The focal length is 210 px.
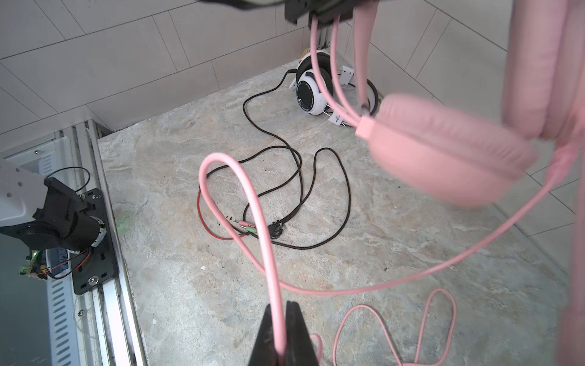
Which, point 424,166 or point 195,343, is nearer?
point 424,166

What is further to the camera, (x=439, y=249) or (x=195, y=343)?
(x=439, y=249)

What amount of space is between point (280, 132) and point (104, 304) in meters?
0.489

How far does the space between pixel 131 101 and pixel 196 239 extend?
1.399 feet

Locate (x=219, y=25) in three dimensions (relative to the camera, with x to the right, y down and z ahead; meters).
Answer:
(-0.192, -0.379, 0.555)

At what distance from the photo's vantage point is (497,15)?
387 mm

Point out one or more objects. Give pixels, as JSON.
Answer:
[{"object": "black cable", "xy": [313, 182]}, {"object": "red wire", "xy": [202, 219]}, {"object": "pink cable", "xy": [267, 251]}]

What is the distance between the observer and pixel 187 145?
511mm

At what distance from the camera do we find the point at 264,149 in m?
0.508

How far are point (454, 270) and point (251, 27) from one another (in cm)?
73.1

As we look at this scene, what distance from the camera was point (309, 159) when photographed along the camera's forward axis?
50.6 centimetres

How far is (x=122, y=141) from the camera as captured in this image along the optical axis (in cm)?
50.8

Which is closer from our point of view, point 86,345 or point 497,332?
point 86,345

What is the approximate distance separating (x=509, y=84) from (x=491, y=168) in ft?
0.162

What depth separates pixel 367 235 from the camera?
0.425 m

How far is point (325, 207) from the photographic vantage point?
0.451 m

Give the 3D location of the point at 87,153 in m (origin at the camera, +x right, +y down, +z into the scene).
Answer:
(-0.499, -0.066, 0.484)

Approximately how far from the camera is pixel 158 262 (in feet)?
1.251
